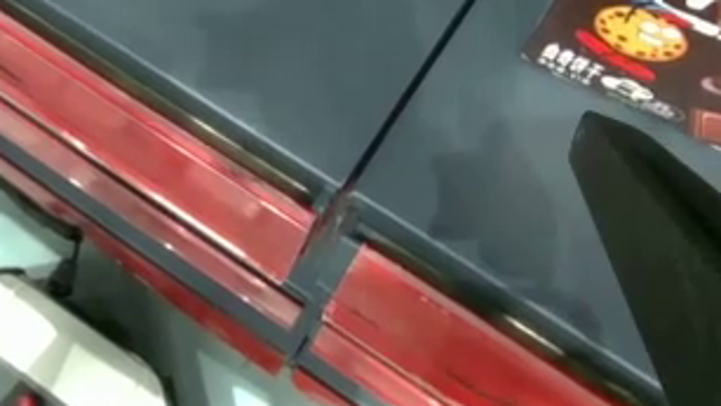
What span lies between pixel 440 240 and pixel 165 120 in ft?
0.294

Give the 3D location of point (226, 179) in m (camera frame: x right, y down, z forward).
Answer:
(-0.042, -0.007, 0.234)

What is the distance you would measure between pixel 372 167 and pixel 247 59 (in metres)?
0.051

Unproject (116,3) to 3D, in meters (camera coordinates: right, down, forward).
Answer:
(-0.078, -0.064, 0.235)

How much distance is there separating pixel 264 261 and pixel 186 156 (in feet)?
0.142

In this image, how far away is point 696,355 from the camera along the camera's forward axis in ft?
0.332

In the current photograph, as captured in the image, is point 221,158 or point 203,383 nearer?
point 221,158

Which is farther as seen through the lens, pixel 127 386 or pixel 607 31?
pixel 127 386

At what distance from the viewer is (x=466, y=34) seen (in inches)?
9.66

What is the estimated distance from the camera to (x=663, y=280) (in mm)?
109

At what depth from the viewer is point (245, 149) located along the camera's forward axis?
23.3cm

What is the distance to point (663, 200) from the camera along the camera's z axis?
10.9 cm

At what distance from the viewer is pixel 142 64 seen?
0.762 ft

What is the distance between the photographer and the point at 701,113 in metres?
0.236

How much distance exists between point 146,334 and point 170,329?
3.3 centimetres

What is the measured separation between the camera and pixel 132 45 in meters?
0.233

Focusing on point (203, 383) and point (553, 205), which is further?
point (203, 383)

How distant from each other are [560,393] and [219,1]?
0.154m

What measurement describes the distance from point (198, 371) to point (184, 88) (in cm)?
85.0

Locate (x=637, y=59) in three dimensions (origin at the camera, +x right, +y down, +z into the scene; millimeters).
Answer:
(75, -40, 226)

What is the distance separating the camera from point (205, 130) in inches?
9.11
